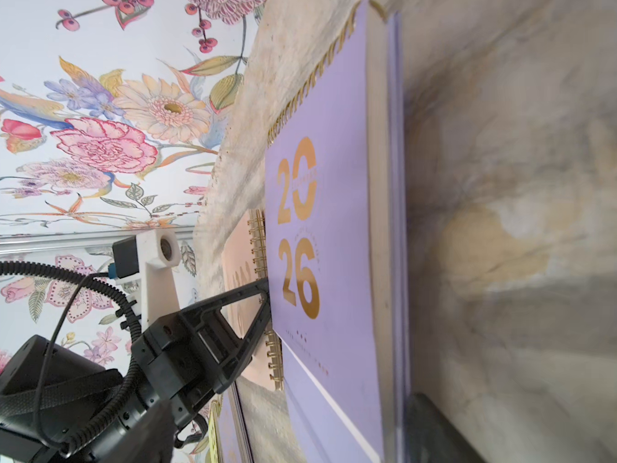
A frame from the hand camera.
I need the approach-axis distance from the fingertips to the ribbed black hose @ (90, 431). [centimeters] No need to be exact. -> The ribbed black hose @ (90, 431) is 7 cm ahead.
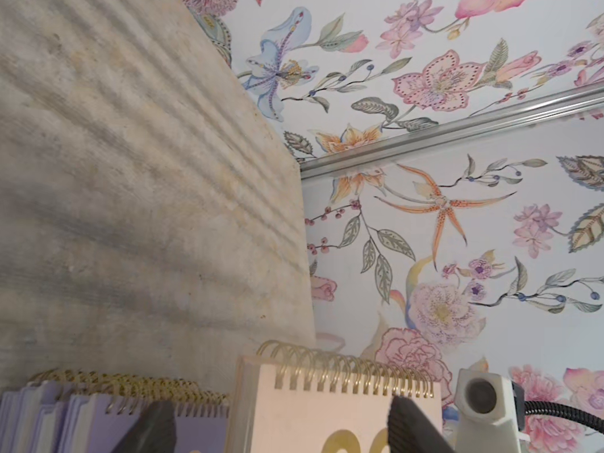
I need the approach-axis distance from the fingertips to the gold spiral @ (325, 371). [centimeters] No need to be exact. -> The gold spiral @ (325, 371) is 6 cm ahead.
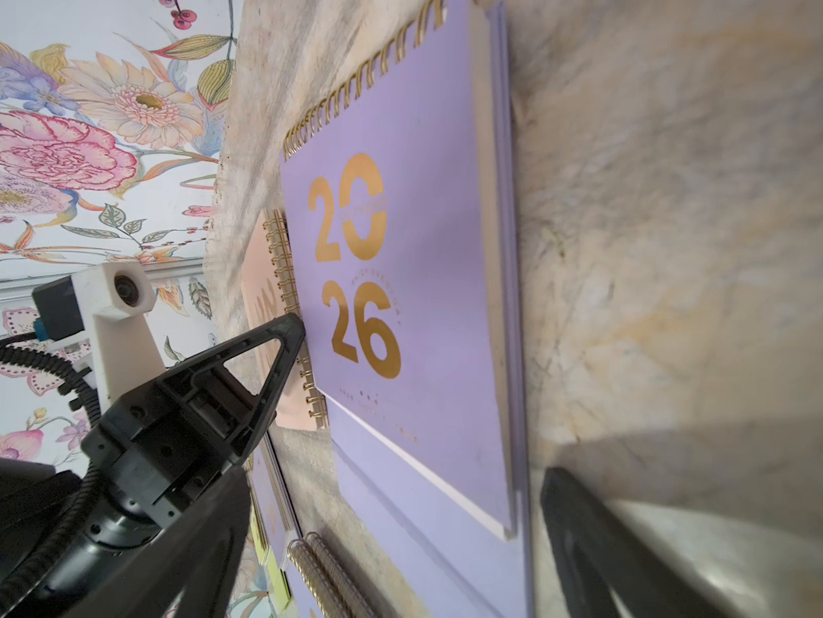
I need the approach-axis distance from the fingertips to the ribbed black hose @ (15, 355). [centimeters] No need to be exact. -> The ribbed black hose @ (15, 355) is 9 cm ahead.
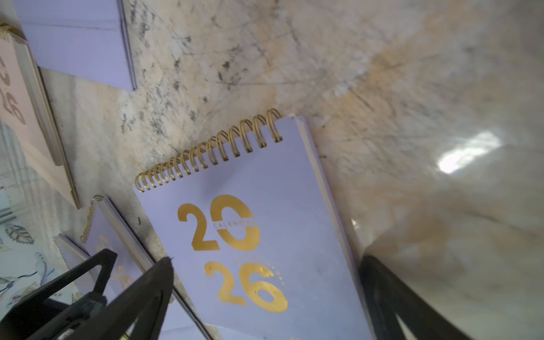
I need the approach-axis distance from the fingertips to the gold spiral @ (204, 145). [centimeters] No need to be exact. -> The gold spiral @ (204, 145) is 4 cm ahead.
